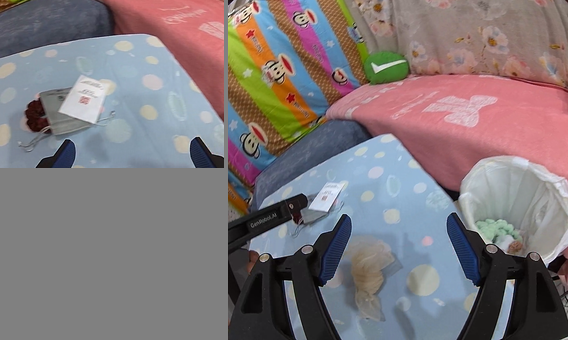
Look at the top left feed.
Would you mind estimating how wide the white paper tag near 84,98 is? Answer: Approx. 7.1 cm
What's the range from the camera to the flat grey pouch near 60,115? Answer: Approx. 26.7 cm
Which of these is closer to the viewer: the dark red scrunchie near 34,116 or the table near 131,112? Answer: The dark red scrunchie
What's the distance from my viewpoint to the white paper tag near 84,98? Answer: Approx. 30.6 cm
